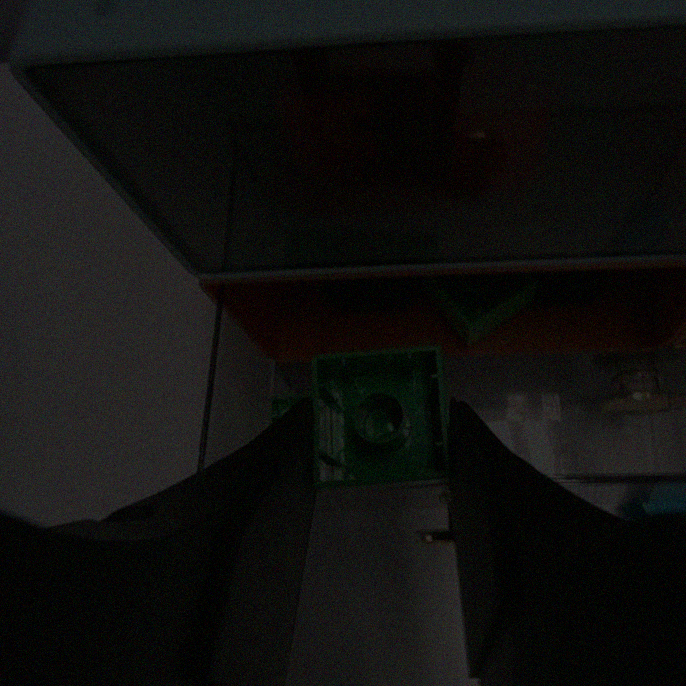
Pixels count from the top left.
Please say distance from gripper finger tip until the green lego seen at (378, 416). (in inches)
0.4 inches

